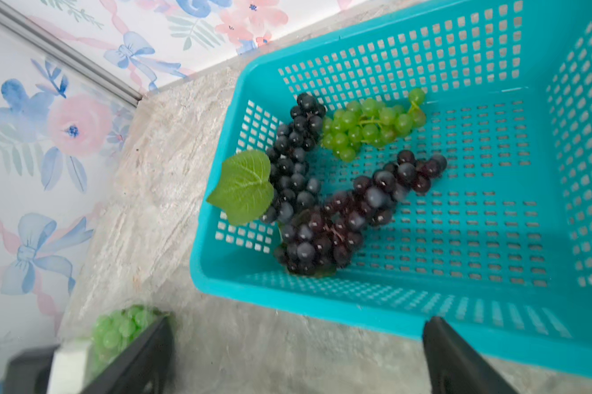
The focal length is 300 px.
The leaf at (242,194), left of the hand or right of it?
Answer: left
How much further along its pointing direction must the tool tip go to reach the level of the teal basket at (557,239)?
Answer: 13.4 cm
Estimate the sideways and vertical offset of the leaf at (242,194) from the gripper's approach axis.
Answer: 7.0 cm to the left and 7.4 cm down
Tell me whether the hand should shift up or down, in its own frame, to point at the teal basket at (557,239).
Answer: down
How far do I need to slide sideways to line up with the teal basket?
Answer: 20.3 cm to the right
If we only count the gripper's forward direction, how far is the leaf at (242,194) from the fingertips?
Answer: 19.4 cm
